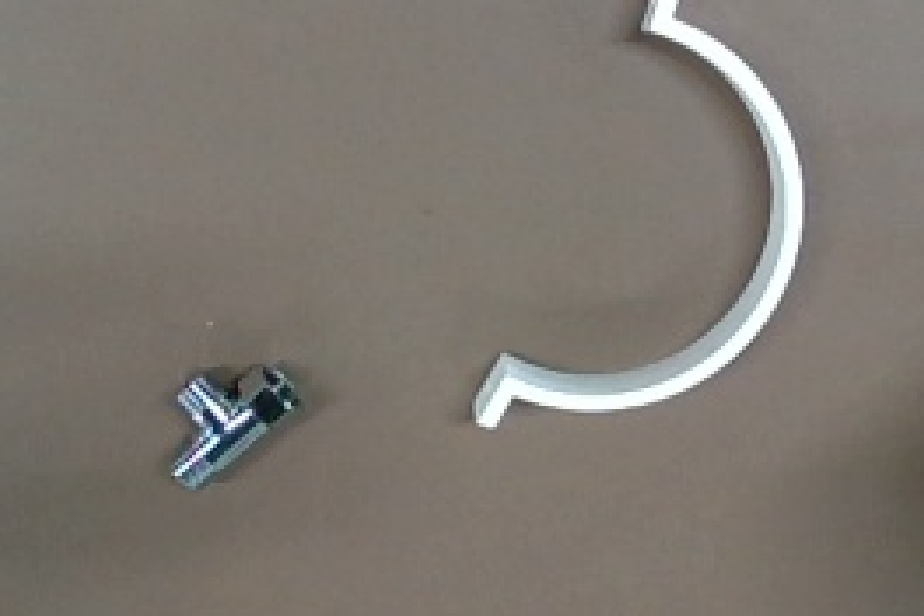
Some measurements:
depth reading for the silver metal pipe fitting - 545 millimetres
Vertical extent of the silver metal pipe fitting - 16 millimetres
